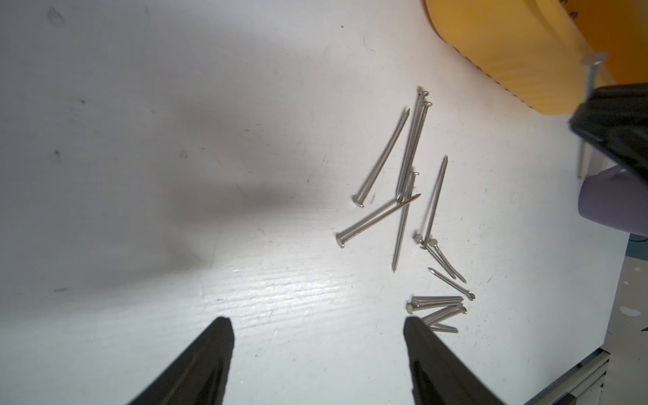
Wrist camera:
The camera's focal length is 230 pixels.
the nail at [361, 226] left/right from fingers (centimeters) = 3 to the right
distance from camera to the nail at [361, 226] (centimeters) = 16
